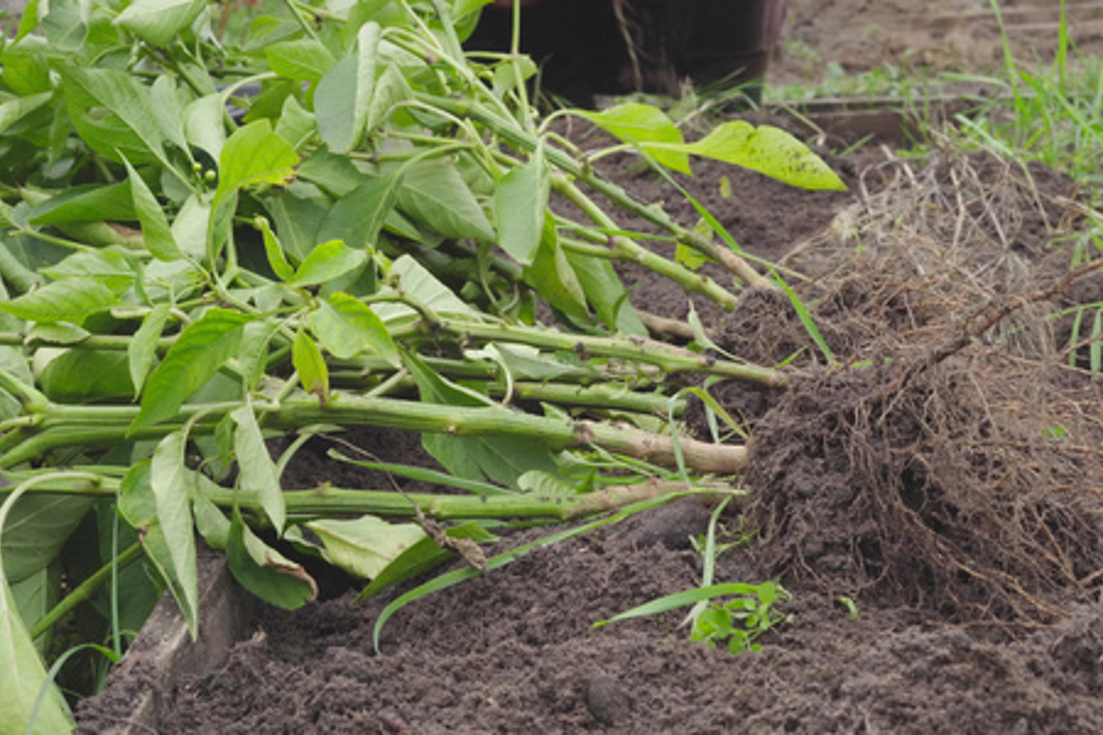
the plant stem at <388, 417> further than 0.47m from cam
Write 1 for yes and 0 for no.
1
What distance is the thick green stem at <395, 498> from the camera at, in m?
It's about 0.979m away.
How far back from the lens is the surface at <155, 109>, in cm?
That's 106.3cm.
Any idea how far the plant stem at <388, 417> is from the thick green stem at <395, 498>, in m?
About 0.043m.
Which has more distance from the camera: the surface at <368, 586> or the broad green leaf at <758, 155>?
It's the broad green leaf at <758, 155>.
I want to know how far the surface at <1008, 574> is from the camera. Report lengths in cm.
Around 91.7cm.
